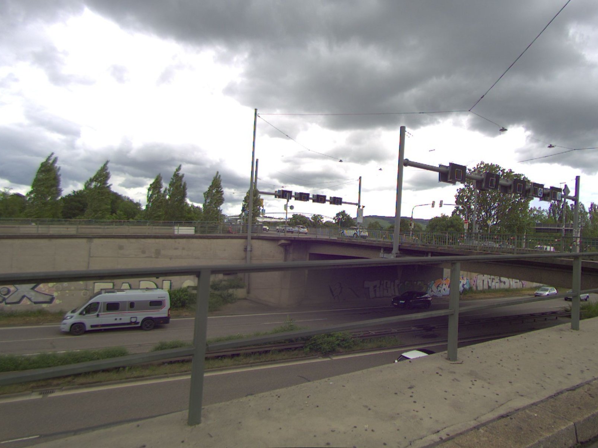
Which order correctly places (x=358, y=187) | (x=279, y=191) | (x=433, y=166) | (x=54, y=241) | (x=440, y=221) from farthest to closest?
(x=440, y=221) > (x=358, y=187) > (x=279, y=191) > (x=54, y=241) > (x=433, y=166)

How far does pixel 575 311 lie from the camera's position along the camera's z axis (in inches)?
1442

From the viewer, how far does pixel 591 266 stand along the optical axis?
15.9 m

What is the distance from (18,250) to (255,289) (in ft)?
61.2

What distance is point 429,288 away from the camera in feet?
157

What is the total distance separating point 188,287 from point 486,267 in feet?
78.9

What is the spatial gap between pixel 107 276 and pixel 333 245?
19.2 metres

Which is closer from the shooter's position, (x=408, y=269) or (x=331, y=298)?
(x=331, y=298)

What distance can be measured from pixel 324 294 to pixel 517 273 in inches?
893

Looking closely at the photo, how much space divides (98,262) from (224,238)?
10.2 m

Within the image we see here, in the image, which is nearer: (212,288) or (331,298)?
(212,288)

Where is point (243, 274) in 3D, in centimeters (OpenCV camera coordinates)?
(-525, 461, 3541)

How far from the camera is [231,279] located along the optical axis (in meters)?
34.8

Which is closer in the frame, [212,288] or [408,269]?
[212,288]

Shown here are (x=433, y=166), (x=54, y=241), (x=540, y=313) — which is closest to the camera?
(x=433, y=166)

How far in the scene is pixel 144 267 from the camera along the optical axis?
31327mm

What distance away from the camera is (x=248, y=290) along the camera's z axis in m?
35.6

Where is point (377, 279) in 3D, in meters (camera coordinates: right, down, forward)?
(9.35, 6.30, 43.34)

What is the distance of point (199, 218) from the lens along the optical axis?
45.1m

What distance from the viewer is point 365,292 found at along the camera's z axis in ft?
139

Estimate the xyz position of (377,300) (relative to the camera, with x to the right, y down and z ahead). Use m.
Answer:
(8.77, 8.20, 40.75)

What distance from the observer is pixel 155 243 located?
104 feet

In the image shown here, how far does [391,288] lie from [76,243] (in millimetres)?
32898
